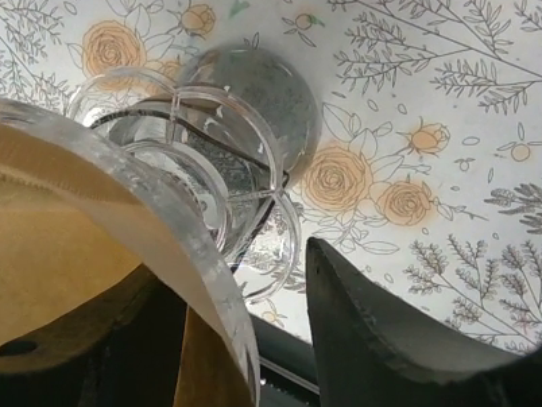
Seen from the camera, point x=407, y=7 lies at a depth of 26.3 centimetres.
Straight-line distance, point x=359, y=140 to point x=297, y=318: 12.3 centimetres.
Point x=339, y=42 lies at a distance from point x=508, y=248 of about 14.8 centimetres.
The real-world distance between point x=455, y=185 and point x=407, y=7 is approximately 9.8 centimetres.
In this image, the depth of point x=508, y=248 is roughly 29.9 centimetres.
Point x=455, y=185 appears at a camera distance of 29.2 centimetres.
